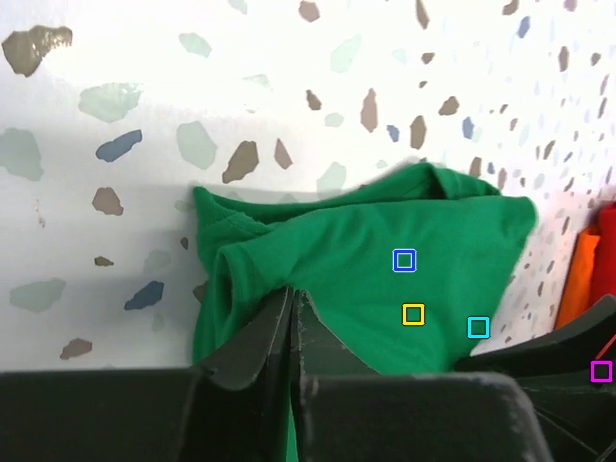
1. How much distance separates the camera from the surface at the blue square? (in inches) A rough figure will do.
8
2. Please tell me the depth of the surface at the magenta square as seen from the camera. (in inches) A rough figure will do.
9
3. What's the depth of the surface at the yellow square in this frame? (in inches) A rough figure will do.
9
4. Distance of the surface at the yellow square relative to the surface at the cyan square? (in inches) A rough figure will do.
3
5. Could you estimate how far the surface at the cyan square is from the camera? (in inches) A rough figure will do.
10
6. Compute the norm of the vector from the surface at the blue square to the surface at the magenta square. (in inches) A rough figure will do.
6
